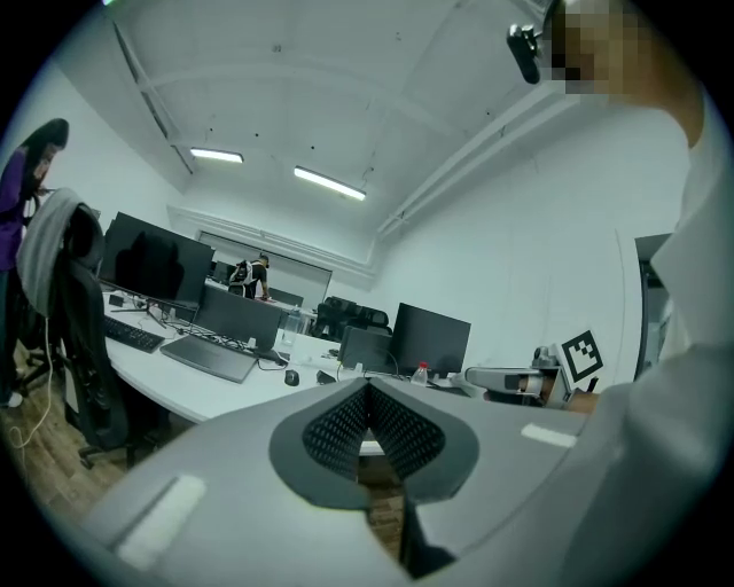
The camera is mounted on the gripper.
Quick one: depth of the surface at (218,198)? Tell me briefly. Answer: Somewhere near 3.01 m.
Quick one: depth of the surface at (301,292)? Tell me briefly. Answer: Somewhere near 3.95 m.
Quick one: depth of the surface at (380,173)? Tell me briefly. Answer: Somewhere near 2.65 m.
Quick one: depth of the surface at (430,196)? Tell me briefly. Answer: Somewhere near 2.08 m.
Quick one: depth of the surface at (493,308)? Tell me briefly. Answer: Somewhere near 1.18 m.
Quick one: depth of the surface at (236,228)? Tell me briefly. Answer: Somewhere near 3.13 m.
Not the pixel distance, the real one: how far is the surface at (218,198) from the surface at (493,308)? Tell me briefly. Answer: Roughly 5.32 m in a straight line.
